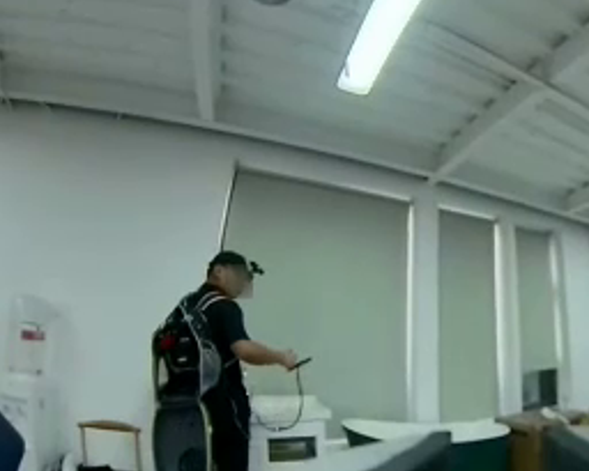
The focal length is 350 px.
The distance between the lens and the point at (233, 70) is 8.1 ft.
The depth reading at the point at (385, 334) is 9.2 ft.
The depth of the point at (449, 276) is 9.8 ft.
